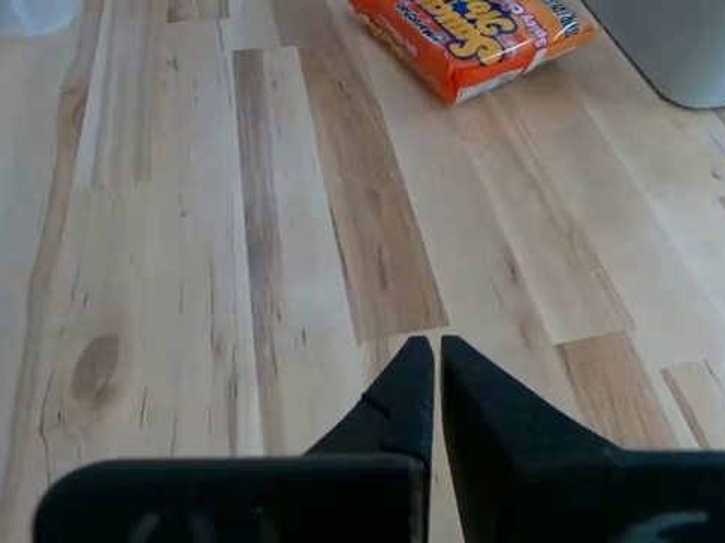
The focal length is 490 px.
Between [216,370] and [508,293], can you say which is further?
[508,293]

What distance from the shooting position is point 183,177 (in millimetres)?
273

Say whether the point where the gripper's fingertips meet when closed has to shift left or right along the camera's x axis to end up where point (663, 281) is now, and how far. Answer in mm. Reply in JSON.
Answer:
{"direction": "right", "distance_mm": 136}

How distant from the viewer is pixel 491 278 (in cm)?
24.0

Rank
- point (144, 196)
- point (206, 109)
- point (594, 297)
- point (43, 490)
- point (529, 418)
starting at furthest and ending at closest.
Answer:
point (206, 109)
point (144, 196)
point (594, 297)
point (43, 490)
point (529, 418)

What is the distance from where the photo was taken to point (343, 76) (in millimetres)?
326

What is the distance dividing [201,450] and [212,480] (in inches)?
6.90

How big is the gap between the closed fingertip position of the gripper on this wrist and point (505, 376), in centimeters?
2.7

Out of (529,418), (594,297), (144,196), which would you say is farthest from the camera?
(144,196)

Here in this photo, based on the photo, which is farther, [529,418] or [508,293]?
[508,293]

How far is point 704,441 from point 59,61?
42.0cm

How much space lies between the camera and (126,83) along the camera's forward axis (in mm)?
316

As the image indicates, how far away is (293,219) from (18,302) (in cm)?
13.0

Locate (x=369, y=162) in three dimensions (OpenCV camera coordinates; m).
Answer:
(0.004, -0.063, 0.282)

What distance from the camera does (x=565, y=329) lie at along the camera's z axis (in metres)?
0.225

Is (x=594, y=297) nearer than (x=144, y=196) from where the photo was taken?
Yes

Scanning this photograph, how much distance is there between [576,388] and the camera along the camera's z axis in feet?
0.685

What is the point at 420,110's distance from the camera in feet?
1.013

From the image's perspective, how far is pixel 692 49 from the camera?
0.944ft

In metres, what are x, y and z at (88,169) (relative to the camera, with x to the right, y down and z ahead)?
(-0.149, -0.056, 0.275)

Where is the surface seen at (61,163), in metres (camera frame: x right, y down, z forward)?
(-0.164, -0.059, 0.277)

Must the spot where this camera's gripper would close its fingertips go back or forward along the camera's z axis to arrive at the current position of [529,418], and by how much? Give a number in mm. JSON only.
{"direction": "back", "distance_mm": 42}

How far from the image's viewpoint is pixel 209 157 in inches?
11.09

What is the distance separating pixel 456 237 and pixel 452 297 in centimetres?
3.7

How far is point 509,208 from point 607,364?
3.79 inches

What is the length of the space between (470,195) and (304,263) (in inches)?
3.93

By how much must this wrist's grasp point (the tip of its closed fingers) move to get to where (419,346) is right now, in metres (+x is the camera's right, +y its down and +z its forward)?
(-0.006, -0.004, -0.009)
